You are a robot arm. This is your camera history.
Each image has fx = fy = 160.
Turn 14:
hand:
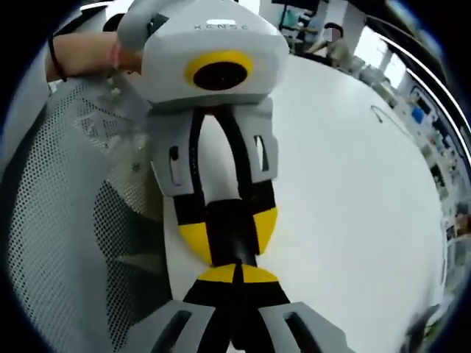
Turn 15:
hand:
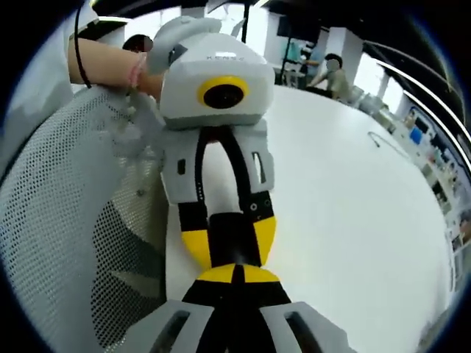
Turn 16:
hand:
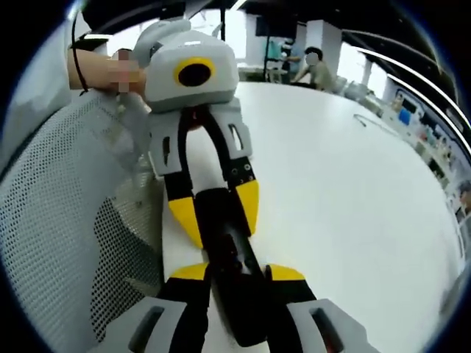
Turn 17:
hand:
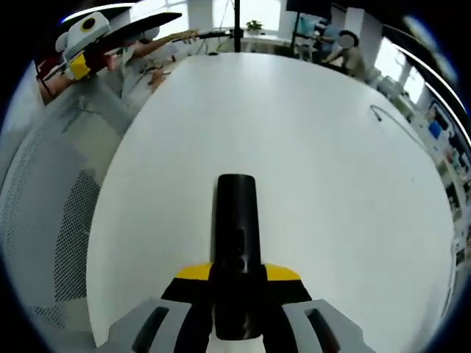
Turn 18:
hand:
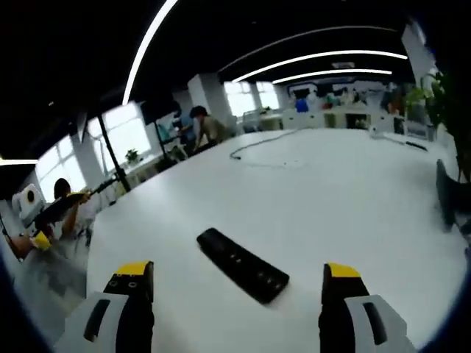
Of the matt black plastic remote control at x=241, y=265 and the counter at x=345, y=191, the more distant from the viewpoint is the counter.
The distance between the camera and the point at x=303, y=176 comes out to 34.1 cm.
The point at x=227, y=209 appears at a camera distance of 30.7 cm.
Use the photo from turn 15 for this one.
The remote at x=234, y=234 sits 12.8 cm from the camera.
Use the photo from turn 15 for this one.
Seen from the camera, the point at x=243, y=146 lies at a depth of 12.1 cm.
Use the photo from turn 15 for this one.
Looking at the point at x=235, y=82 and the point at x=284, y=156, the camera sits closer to the point at x=235, y=82.
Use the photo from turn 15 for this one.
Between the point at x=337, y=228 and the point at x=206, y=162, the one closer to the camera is the point at x=337, y=228.
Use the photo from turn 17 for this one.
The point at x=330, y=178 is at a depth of 17.0 cm.
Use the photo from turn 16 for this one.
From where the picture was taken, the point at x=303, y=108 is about 40.6 cm away.
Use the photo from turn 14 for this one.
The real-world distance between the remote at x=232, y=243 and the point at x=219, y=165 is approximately 9.4 cm.
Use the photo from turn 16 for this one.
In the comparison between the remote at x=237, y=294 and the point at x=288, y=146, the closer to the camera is the remote at x=237, y=294.
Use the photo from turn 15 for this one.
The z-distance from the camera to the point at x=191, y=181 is 11.3 cm.
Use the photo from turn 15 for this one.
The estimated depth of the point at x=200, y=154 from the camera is 12.5 cm.
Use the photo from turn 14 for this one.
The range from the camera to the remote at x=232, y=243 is 12.7 cm.
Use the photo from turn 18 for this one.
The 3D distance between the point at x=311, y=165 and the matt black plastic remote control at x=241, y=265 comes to 33.1 cm.
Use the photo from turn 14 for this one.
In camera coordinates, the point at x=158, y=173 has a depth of 9.6 cm.
